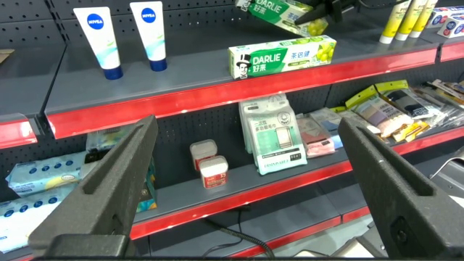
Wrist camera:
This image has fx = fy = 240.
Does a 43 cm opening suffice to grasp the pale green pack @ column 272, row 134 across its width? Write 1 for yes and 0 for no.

1

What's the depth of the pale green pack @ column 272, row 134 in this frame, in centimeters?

That's 82.1 cm.

